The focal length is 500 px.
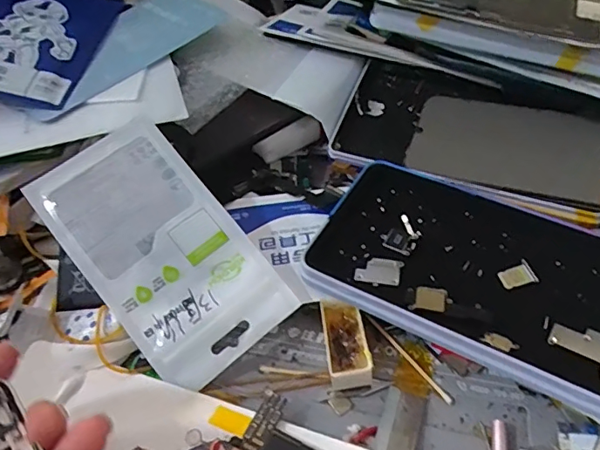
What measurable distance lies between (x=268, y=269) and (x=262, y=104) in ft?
0.440

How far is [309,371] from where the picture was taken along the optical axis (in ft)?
0.893

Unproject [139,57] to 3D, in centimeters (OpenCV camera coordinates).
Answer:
(-11.0, -11.6, 35.7)

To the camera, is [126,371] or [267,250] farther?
[267,250]

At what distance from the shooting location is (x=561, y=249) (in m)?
0.276

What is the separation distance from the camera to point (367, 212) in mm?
308

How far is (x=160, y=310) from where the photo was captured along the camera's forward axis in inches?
10.78

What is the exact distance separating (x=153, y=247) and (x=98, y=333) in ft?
0.176

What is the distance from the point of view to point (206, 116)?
1.103 ft

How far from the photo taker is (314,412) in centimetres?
25.8

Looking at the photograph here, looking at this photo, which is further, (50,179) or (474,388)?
(50,179)

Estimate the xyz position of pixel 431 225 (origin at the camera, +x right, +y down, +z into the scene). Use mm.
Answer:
(79, 0, 297)

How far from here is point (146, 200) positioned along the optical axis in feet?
0.953

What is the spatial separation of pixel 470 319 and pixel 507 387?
0.152 ft

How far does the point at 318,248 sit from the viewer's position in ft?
0.942

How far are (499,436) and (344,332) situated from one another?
0.093m

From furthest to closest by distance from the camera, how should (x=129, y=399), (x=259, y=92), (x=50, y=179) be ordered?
(x=259, y=92) → (x=50, y=179) → (x=129, y=399)

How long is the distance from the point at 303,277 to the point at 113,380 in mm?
113

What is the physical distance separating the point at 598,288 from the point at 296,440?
17.5 centimetres

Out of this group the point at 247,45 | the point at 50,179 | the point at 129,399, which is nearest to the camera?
the point at 129,399

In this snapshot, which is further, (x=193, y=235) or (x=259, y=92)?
(x=259, y=92)

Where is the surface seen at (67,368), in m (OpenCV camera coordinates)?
(-0.120, 0.074, 0.269)

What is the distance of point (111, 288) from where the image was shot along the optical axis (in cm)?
27.8
